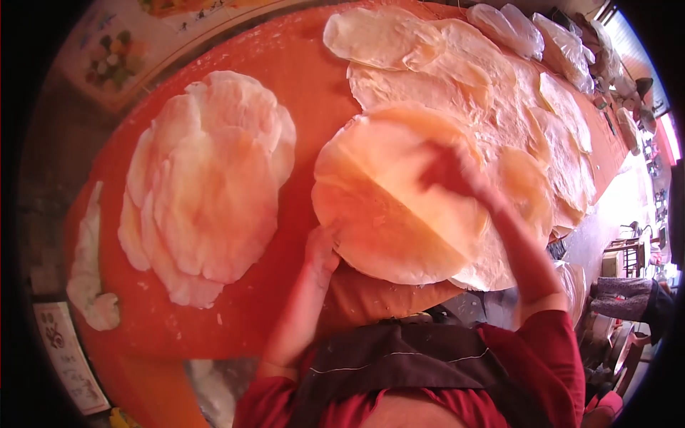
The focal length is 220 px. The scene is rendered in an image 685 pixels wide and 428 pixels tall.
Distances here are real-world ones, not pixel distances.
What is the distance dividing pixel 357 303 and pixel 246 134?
1.374 ft

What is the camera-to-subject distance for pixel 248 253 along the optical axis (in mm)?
403

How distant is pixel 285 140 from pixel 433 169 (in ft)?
0.976

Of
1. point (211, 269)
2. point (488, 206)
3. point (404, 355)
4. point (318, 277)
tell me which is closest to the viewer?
point (404, 355)

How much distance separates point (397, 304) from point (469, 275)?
161 millimetres

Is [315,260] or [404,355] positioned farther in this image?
[315,260]

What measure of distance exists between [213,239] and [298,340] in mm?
272

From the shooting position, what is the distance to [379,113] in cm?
43.9

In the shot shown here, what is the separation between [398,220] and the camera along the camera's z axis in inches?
15.48

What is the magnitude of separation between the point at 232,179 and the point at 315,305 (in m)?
0.295

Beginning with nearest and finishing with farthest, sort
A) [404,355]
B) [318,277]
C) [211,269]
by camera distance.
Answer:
1. [404,355]
2. [318,277]
3. [211,269]

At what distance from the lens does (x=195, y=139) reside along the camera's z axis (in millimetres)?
425

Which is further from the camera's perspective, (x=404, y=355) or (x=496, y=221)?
(x=496, y=221)

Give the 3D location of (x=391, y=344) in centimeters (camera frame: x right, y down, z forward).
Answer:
(5.0, 16.3, 23.8)

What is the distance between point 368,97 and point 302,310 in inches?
18.09

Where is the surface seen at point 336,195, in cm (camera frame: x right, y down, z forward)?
(-2.7, -3.6, 40.3)

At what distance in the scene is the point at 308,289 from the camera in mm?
328

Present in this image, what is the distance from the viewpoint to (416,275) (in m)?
0.363

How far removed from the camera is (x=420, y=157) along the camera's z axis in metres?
0.309

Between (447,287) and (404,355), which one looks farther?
(447,287)

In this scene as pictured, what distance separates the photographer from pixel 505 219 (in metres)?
0.236

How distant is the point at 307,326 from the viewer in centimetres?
31.6

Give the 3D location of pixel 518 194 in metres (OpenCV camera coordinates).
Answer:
(0.382, -0.046, 0.391)
